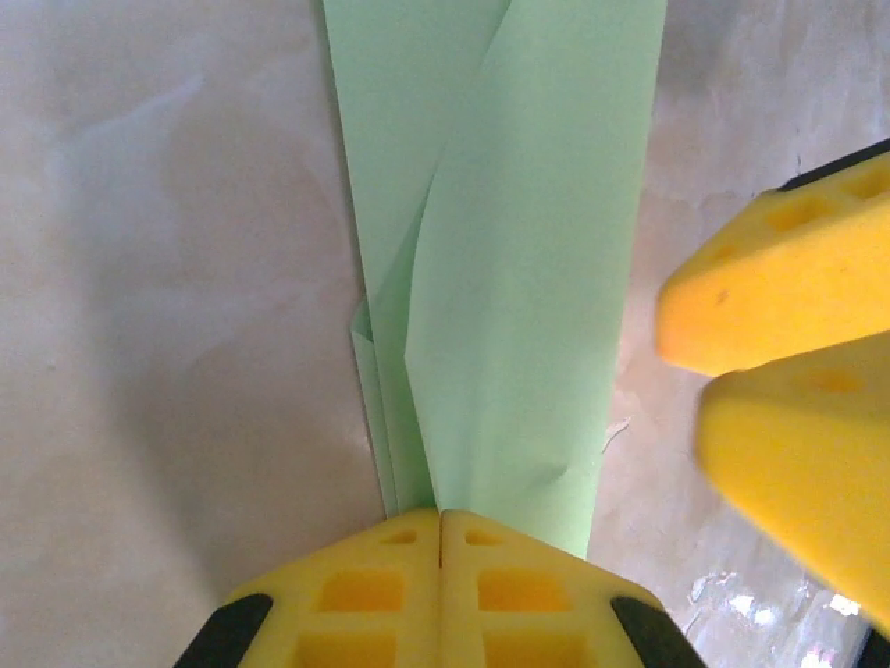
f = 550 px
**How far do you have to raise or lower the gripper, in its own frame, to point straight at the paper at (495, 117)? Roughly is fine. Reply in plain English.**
Go 6 centimeters up.

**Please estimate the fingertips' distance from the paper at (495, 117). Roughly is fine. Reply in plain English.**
Roughly 7 centimeters.

